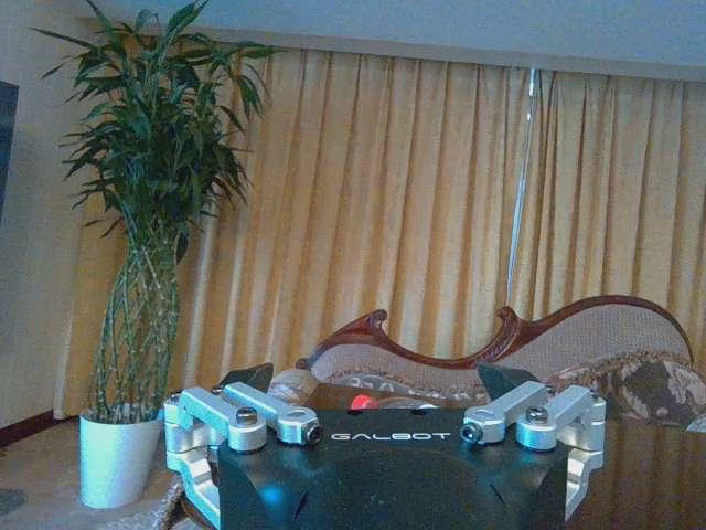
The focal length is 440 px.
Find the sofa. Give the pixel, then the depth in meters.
(574, 353), 1.81 meters
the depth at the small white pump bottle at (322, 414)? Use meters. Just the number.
Not in frame
